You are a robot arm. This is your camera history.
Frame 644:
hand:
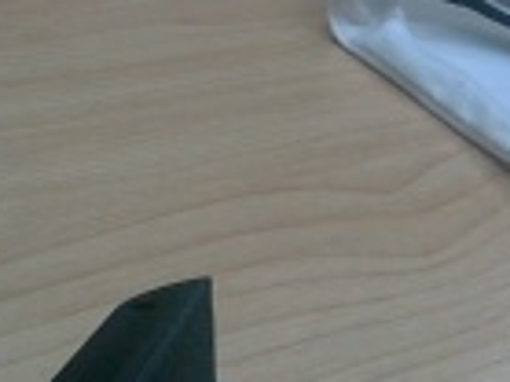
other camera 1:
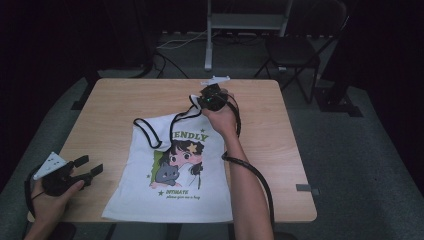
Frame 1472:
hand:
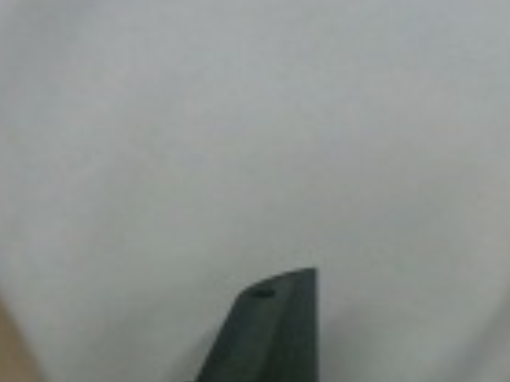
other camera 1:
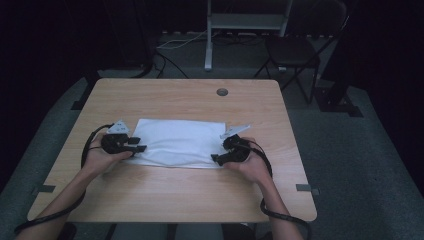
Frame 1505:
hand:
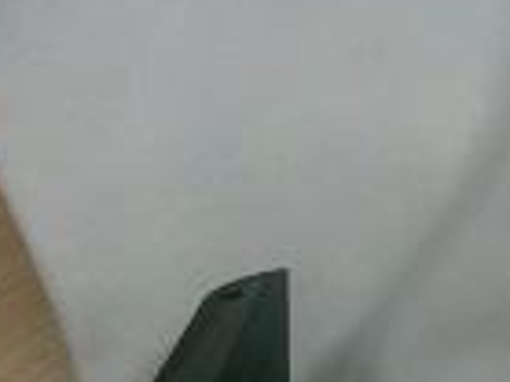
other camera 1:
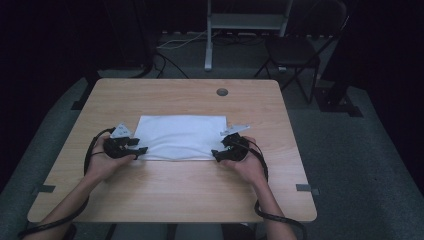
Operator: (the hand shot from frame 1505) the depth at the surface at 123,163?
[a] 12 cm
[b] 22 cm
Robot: a
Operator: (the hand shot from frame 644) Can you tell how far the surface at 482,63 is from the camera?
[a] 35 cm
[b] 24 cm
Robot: b
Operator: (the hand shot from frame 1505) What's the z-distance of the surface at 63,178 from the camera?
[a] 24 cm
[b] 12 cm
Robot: b
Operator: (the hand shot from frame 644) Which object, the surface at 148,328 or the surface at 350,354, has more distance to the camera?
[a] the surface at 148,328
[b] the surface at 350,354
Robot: b
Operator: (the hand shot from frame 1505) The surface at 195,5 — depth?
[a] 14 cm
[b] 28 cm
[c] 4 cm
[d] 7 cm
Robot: a
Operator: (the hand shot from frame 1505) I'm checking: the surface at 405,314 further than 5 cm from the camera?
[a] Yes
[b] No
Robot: a
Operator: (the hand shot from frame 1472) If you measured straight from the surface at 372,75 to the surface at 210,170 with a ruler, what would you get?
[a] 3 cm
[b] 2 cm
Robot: a
